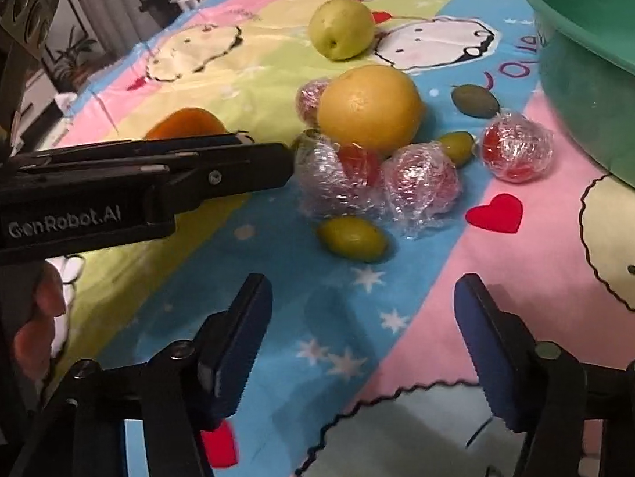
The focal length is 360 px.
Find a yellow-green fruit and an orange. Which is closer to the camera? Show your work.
Yellow-green fruit: at (357, 239), depth ≈ 15.2 cm
Orange: at (373, 108), depth ≈ 17.6 cm
Compare the depths: 15.2 < 17.6
Answer: yellow-green fruit
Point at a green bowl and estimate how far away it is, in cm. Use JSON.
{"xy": [612, 29], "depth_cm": 21.2}
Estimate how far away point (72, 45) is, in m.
1.610
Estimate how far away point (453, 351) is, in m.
0.121
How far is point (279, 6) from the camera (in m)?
0.433
